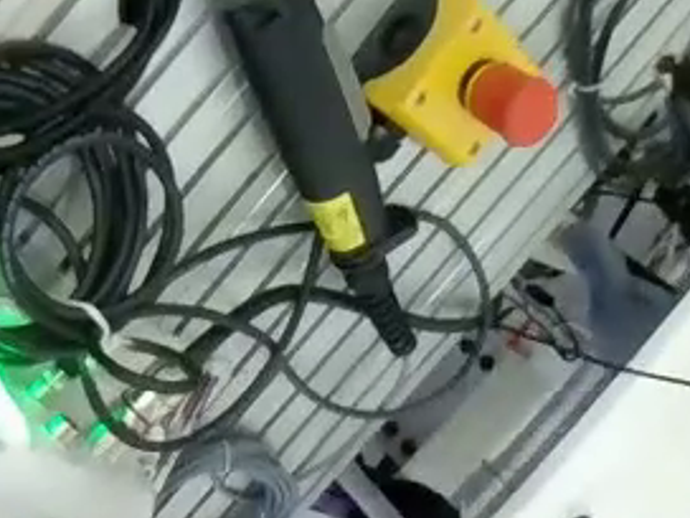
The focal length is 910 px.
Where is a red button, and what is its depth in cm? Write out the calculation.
Position in the image: (513, 100)
Endpoints: (478, 71), (549, 128)
Span in pixels = √((549 − 478)² + (128 − 71)²) = 91 px
Actual span ≈ 4.8 cm
Distance = focal length × actual span / span in pixels = 910 × 4.8 / 91 = 48.0 cm
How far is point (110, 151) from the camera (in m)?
0.409
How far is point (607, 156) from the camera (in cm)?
66.6
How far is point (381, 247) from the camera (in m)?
0.517
